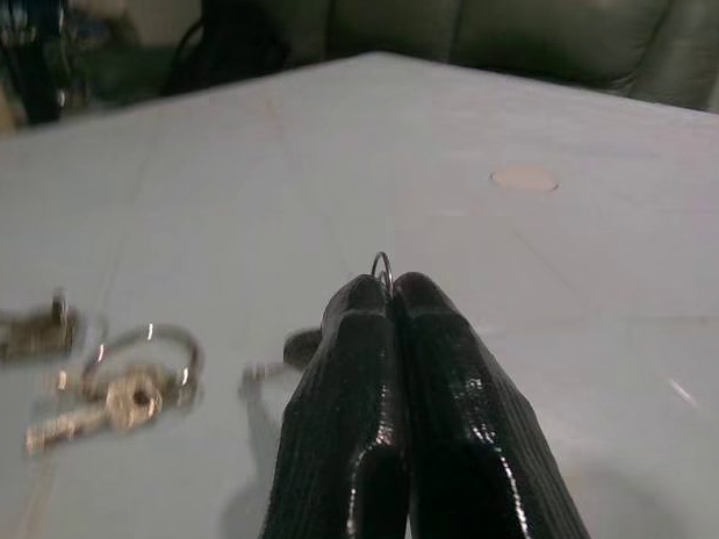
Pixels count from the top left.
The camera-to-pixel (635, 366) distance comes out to 7.5 inches.
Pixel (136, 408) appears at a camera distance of 6.2 inches.
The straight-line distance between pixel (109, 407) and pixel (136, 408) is 0.3 inches.
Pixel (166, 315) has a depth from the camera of 7.9 inches.
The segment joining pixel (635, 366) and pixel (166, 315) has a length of 7.7 inches.
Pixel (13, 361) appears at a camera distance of 6.9 inches.
